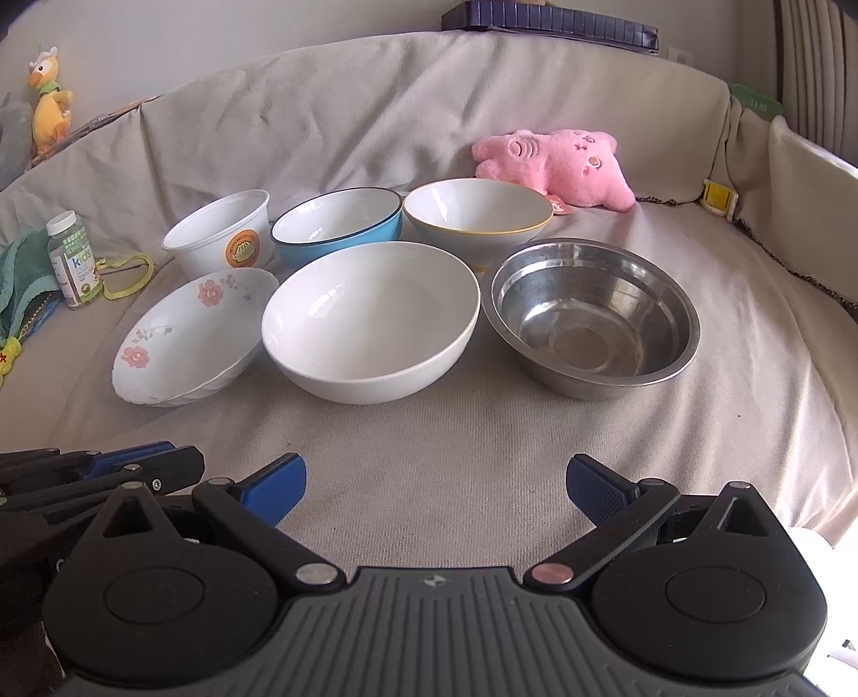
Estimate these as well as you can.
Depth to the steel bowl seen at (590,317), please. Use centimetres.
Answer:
34.2 centimetres.
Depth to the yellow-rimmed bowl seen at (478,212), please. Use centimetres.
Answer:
44.0 centimetres.
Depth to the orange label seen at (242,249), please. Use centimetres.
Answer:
40.3 centimetres.
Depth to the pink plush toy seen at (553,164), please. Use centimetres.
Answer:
51.2 centimetres.
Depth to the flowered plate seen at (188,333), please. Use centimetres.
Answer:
36.8 centimetres.
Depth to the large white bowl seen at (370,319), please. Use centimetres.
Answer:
33.0 centimetres.
